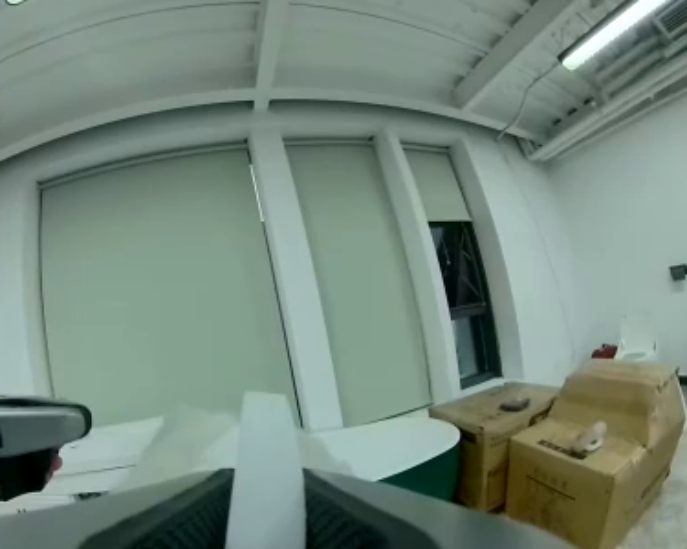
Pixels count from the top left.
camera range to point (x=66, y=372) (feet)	3
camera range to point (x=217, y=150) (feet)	5
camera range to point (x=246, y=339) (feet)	5
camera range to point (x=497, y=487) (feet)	4
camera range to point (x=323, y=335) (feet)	5
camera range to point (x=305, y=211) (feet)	6
